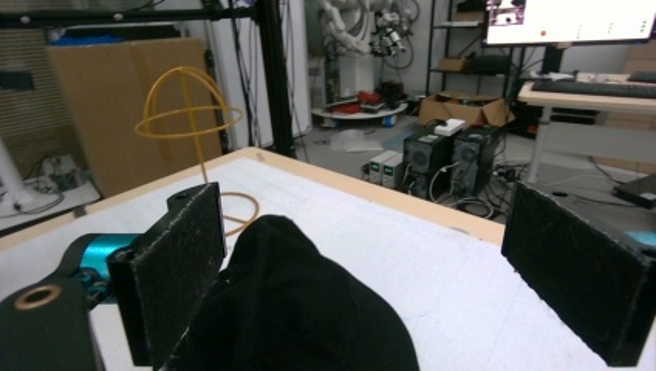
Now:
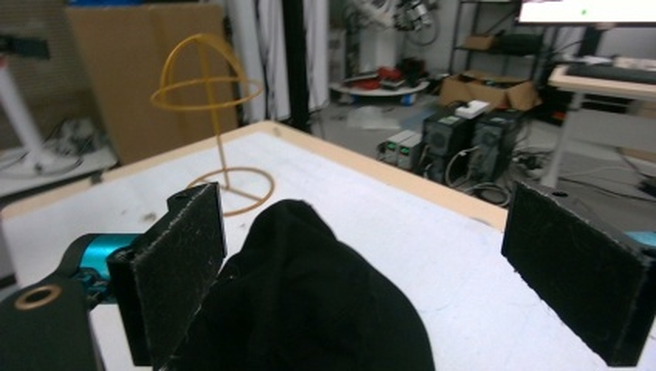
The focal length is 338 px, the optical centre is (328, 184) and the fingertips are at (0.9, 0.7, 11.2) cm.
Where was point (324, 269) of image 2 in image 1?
[304, 276]
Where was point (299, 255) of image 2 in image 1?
[280, 265]
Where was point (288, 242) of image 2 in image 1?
[269, 252]
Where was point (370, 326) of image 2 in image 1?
[352, 330]
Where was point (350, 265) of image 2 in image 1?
[329, 273]
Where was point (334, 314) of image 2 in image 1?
[316, 318]
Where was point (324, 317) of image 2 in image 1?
[306, 322]
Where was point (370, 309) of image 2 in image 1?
[351, 314]
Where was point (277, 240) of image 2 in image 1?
[259, 251]
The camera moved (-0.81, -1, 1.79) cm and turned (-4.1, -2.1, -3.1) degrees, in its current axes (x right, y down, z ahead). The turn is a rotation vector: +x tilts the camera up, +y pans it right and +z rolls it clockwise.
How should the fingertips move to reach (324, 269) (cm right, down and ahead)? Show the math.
Match in image 1: (304, 276)
Lens distortion: small
Without the rotation = (304, 276) rotated by (4.1, 2.1, 3.1) degrees = (313, 249)
Disparity in y = 249 - 269 = -20 px
Pixels from centre = 249 - 184 = 65 px
Depth = (focal length * move down - pixels from centre * move ahead) / disparity = (338 * (-1) - 65 * 1.79) / (-20) = (-338 - 116.35) / (-20) = -454.35 / (-20) = 22.7 cm
Right of the camera = (x - centre x) * depth / focal length = (324 - 328) * 22.7 / 338 = -0.3 cm
Down from the camera = (y - centre y) * depth / focal length = (269 - 184) * 22.7 / 338 = 5.7 cm
From the fingertips = (right, down, depth) - fingertips = (-0.3, 5.7, 22.7) - (0.9, 0.7, 11.2) = (-1.2, 5.0, 11.5) cm
Between the fingers? no
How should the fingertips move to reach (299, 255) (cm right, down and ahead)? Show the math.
Match in image 1: (280, 265)
Lens distortion: small
Without the rotation = (280, 265) rotated by (4.1, 2.1, 3.1) degrees = (290, 237)
Disparity in y = 237 - 255 = -18 px
Pixels from centre = 237 - 184 = 53 px
Depth = (focal length * move down - pixels from centre * move ahead) / disparity = (338 * (-1) - 53 * 1.79) / (-18) = (-338 - 94.87) / (-18) = -432.87 / (-18) = 24.0 cm
Right of the camera = (x - centre x) * depth / focal length = (299 - 328) * 24.0 / 338 = -2.1 cm
Down from the camera = (y - centre y) * depth / focal length = (255 - 184) * 24.0 / 338 = 5.0 cm
From the fingertips = (right, down, depth) - fingertips = (-2.1, 5.0, 24.0) - (0.9, 0.7, 11.2) = (-3.0, 4.3, 12.8) cm
Between the fingers? no
